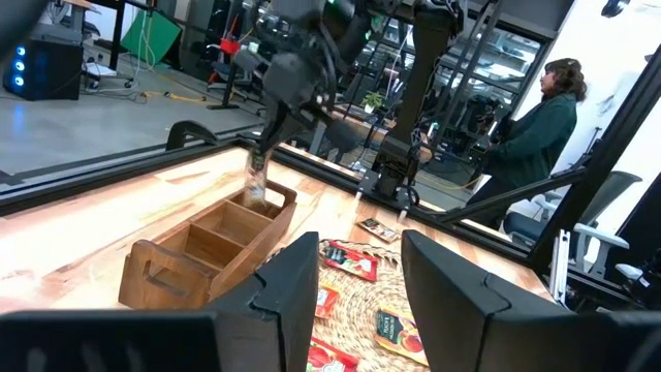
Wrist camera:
**Question:** i need the depth for point (241, 169)
Answer in a sentence.
**Answer:** From the lens, point (241, 169) is about 0.67 m away.

**Question:** How much extra distance from the camera does point (32, 45) have compared with point (346, 54)? Answer in a sentence.
**Answer:** The additional distance from the camera to point (32, 45), beyond point (346, 54), is 2.27 m.

**Question:** Say the depth of point (44, 125). Answer in a sentence.
**Answer:** From the viewpoint of this photo, point (44, 125) is 2.47 m away.

**Question:** Camera-to-point (57, 103) range? Answer in a sentence.
**Answer:** The estimated depth of point (57, 103) from the camera is 2.91 m.

**Question:** Is point (216, 105) nearer to the camera than point (75, 259), or the other way round? Answer in a sentence.
**Answer:** Of point (75, 259) and point (216, 105), the shallower in depth is point (75, 259).

**Question:** What distance is there between point (346, 54) and point (216, 105)? Answer in a sentence.
**Answer:** Between point (346, 54) and point (216, 105), the distance is 4.45 m.

